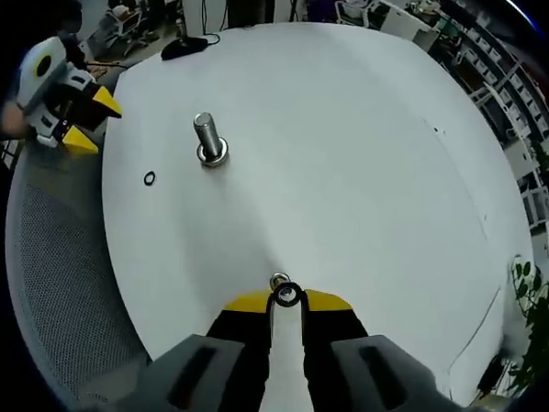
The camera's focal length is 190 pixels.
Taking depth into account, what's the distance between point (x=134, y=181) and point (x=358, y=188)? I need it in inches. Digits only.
11.3

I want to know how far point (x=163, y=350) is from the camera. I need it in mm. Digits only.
146

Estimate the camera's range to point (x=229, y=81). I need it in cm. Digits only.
26.9

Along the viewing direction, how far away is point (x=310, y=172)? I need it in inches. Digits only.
8.7

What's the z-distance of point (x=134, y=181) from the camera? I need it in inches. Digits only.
8.1

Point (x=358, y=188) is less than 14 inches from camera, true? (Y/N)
Y

